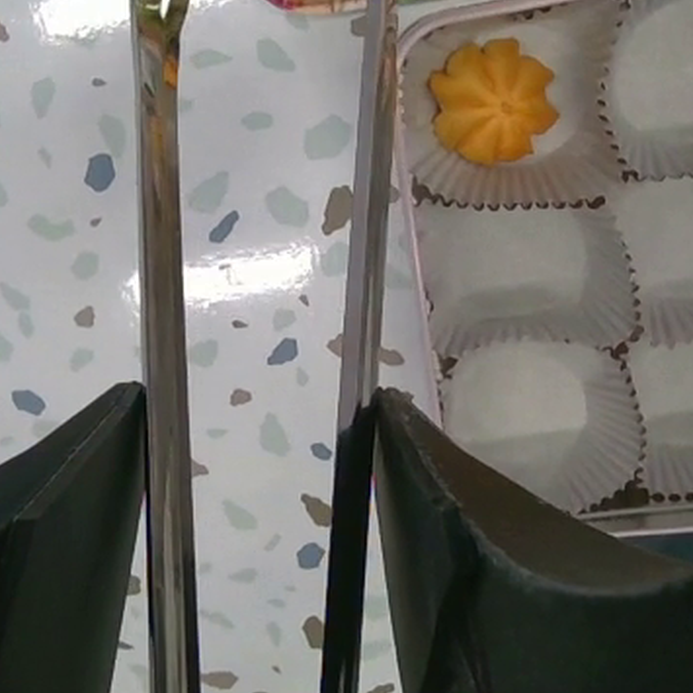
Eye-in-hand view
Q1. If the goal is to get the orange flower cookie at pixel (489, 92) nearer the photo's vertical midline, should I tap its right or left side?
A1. Right

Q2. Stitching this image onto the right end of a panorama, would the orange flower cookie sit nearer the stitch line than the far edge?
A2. No

